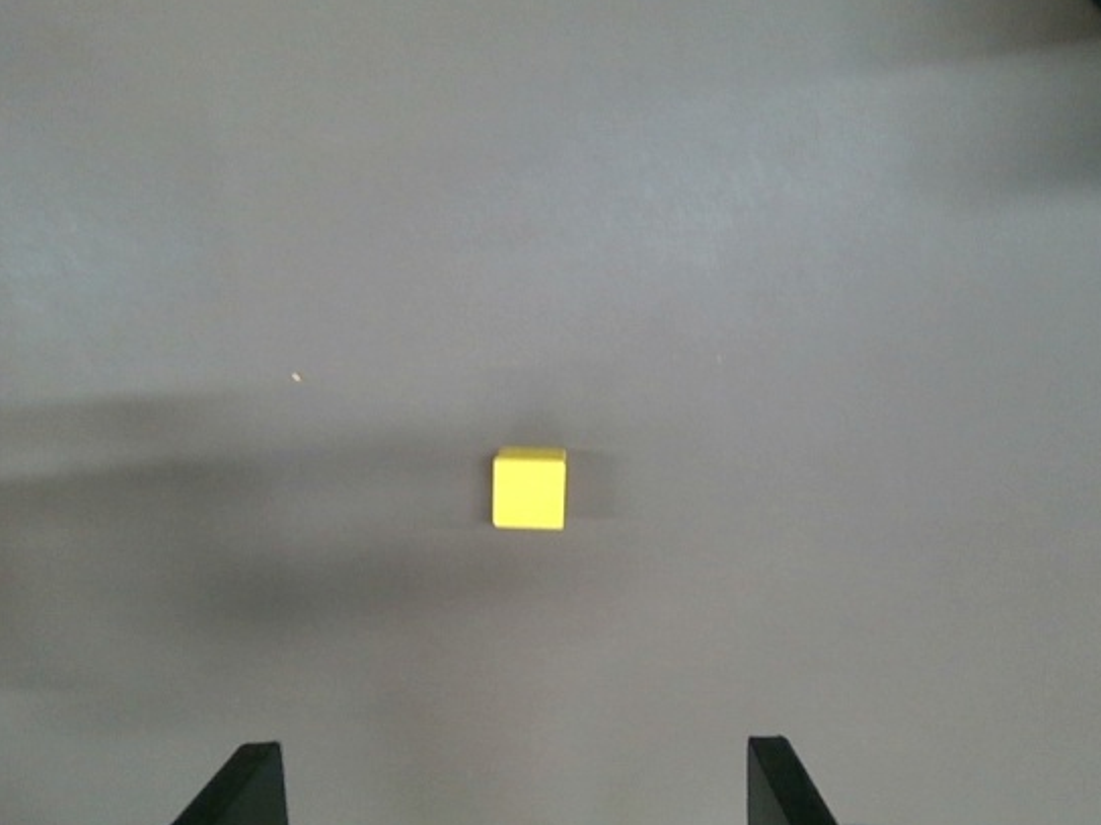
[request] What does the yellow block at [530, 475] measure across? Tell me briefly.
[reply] Roughly 4.9 centimetres.
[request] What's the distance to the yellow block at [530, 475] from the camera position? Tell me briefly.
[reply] That's 53.9 centimetres.
